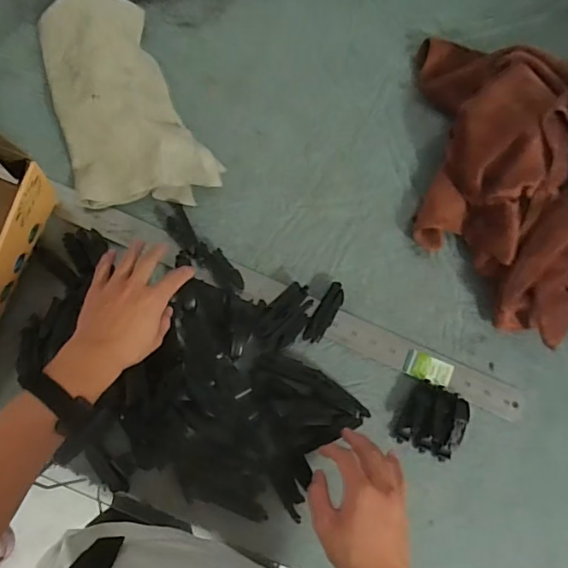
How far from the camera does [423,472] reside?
621mm

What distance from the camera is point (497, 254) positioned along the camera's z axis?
66.6 cm

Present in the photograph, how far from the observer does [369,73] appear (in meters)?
0.741

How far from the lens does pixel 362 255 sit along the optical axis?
67.9 cm

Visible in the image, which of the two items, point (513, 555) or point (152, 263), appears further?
point (513, 555)

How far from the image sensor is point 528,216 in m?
0.660

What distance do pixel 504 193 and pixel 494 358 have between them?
0.205 meters

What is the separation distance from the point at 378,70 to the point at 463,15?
0.518ft

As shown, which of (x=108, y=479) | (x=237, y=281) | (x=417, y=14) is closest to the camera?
(x=108, y=479)

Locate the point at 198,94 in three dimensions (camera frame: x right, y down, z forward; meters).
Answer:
(-0.121, -0.256, 0.684)

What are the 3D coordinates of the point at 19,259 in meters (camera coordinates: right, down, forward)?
(-0.308, -0.028, 0.532)

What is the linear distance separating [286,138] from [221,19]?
20.1 cm

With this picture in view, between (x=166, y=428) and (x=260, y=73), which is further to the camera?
(x=260, y=73)

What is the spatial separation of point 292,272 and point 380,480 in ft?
0.910

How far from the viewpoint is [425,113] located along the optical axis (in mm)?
736

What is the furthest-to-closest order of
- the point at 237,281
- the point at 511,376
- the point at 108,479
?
the point at 511,376
the point at 237,281
the point at 108,479

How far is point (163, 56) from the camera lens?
0.684m

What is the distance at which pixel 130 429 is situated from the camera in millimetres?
520

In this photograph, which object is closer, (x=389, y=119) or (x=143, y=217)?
(x=143, y=217)

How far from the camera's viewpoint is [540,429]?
66.0cm

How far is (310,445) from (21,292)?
396 mm

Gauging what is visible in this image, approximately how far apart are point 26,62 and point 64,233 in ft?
0.892

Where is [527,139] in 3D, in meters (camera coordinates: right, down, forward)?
(0.267, -0.159, 0.626)
